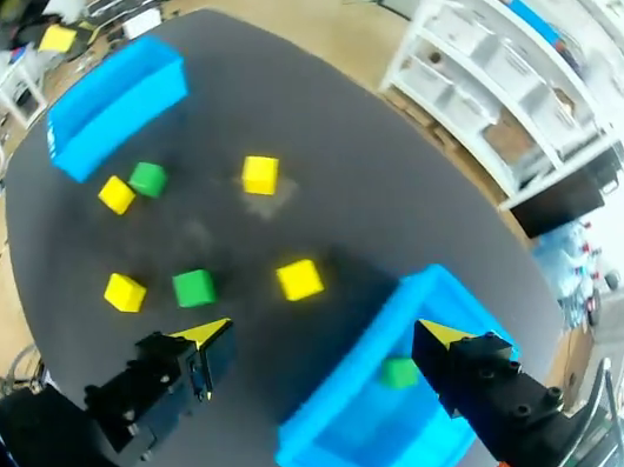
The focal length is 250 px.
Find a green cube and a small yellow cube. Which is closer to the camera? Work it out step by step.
Green cube: pixel (196, 291), depth ≈ 19.8 cm
Small yellow cube: pixel (260, 168), depth ≈ 24.5 cm
Comparison: 19.8 < 24.5
Closer: green cube
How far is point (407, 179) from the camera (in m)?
0.314
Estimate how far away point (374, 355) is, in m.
0.181
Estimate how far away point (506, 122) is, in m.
1.102
